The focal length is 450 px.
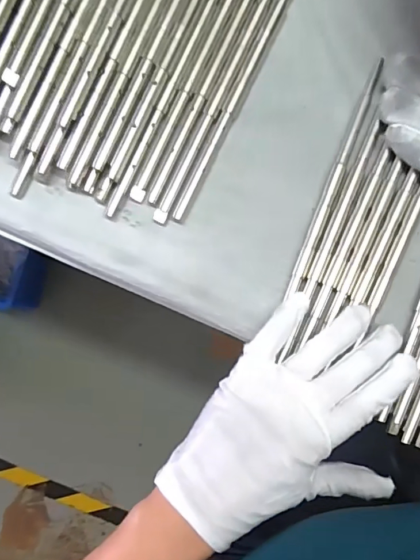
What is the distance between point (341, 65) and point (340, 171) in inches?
2.62

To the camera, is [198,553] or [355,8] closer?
[198,553]

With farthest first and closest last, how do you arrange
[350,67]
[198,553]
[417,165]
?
[350,67], [417,165], [198,553]

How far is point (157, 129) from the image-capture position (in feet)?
1.025

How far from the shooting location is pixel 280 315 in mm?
272

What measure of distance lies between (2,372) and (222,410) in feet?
3.364

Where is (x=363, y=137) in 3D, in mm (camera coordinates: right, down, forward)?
(97, -85, 293)

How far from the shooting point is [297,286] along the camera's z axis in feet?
0.934

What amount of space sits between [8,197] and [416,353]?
0.922 ft

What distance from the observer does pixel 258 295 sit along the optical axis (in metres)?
0.293

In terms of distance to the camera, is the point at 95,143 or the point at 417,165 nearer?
the point at 417,165

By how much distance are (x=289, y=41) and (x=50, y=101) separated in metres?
0.153

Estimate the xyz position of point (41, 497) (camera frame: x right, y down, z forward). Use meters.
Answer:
(-0.397, 0.520, 1.048)

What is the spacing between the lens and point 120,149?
0.307 metres

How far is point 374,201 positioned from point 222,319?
0.393 ft

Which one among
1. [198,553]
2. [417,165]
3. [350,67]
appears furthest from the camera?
[350,67]

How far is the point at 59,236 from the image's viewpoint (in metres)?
0.318

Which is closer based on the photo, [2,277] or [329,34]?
[329,34]

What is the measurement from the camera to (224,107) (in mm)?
309

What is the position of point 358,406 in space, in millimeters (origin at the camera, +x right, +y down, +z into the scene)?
(88, 75, 250)

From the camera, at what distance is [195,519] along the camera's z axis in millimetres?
231

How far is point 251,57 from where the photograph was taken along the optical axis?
31.2 cm

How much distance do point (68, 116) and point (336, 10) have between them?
0.179 meters
